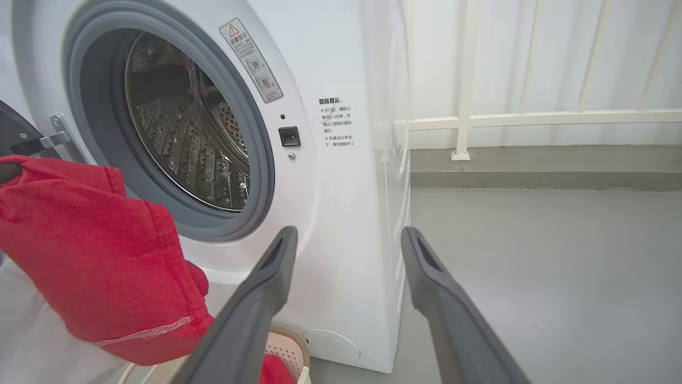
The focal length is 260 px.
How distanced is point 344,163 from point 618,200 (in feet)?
3.66

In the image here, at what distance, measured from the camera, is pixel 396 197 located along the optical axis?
424 millimetres

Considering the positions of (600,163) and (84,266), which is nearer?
(84,266)

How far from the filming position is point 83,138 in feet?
1.30

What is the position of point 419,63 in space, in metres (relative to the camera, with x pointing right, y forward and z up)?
(0.316, 1.043, 0.607)

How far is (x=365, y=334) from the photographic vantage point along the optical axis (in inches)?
17.05

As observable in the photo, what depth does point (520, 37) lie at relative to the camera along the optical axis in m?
0.91

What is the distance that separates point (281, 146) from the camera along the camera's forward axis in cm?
30.7

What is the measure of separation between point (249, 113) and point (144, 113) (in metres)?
0.44

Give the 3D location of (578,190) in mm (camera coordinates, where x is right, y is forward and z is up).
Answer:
(878, 938, 88)

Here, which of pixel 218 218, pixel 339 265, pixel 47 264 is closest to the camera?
pixel 47 264

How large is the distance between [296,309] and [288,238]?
384 mm

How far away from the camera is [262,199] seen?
35.5 cm

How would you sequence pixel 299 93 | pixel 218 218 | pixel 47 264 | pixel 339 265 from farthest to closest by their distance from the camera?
pixel 218 218 → pixel 339 265 → pixel 299 93 → pixel 47 264

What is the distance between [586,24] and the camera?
85.1 centimetres

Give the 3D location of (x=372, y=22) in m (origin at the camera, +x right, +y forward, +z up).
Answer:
(0.028, 0.226, 0.169)

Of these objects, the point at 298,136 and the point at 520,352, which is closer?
the point at 298,136

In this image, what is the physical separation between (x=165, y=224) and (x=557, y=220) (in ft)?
3.41

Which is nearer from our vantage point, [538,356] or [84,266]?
[84,266]

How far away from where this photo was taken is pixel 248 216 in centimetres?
37.6

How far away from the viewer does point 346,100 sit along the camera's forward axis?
0.24 m

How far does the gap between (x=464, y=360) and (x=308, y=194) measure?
285 mm

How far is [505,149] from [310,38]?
1.21 m
